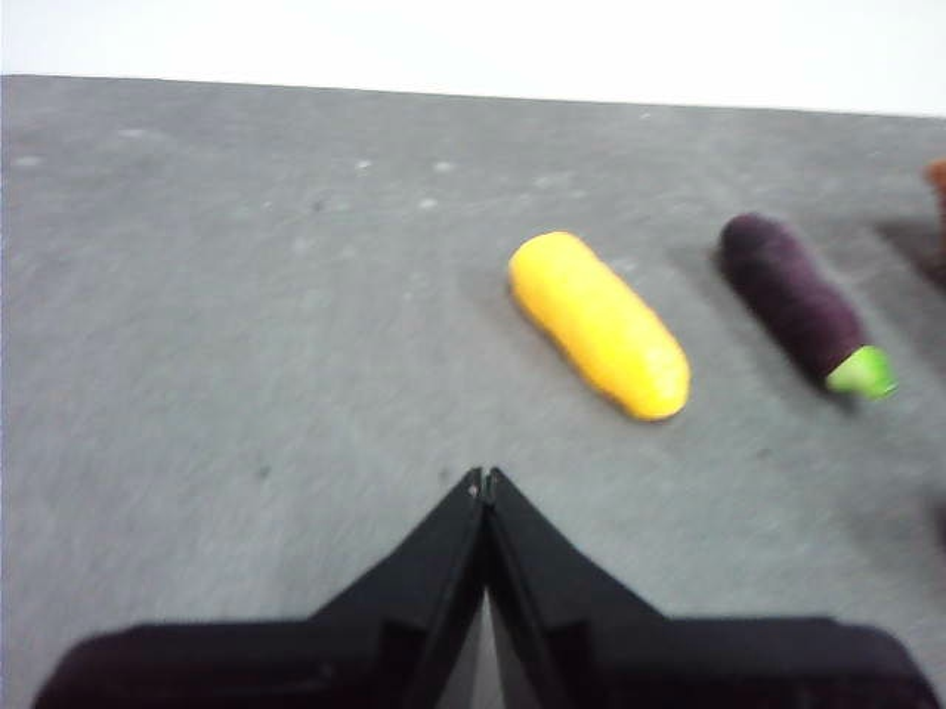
[request] If the picture were rotated 90 degrees to the right, would the yellow corn cob sit above or below the purple eggplant?
[reply] above
[request] If this photo were rotated a quarter turn counterclockwise, would the yellow corn cob end up below or above the purple eggplant?
[reply] below
